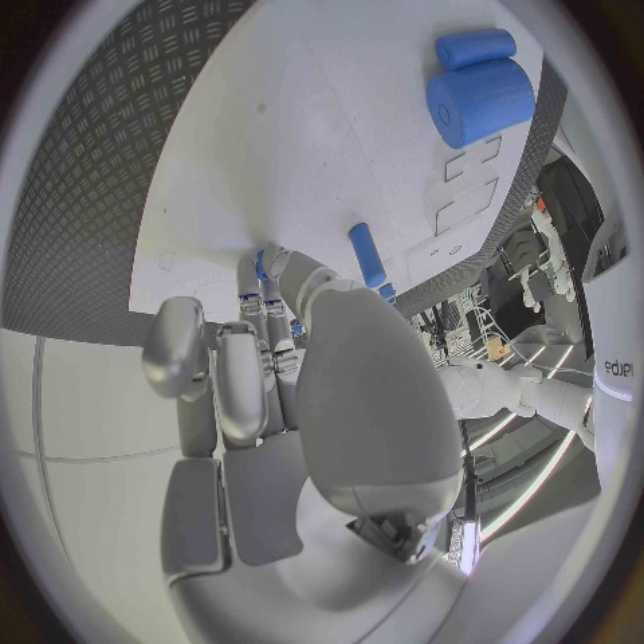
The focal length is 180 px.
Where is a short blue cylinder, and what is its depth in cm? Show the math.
Position in the image: (368, 255)
Endpoints: (357, 224), (377, 284)
Span in the image = √((377 - 357)² + (284 - 224)²) = 63 px
Actual span ≈ 4.2 cm
Distance from the camera = focal length · actual span / span in the image = 180 · 4.2 / 63 = 12.0 cm
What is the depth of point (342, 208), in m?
0.12
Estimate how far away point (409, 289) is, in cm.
33.2
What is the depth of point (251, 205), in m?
0.10
